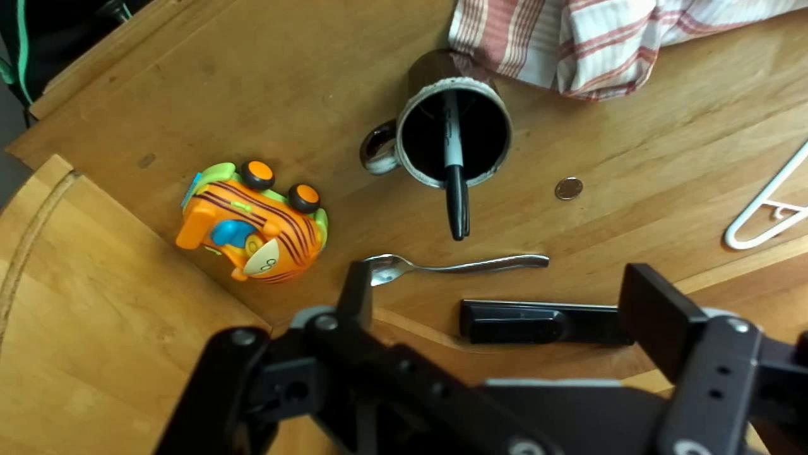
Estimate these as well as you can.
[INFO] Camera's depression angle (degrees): 51
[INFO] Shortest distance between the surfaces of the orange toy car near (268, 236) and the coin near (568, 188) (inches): 8.3
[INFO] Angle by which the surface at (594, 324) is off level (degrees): 16
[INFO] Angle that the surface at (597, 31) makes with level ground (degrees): 25
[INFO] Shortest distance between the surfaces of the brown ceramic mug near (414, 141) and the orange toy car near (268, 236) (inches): 3.3
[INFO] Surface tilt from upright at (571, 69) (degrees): 14
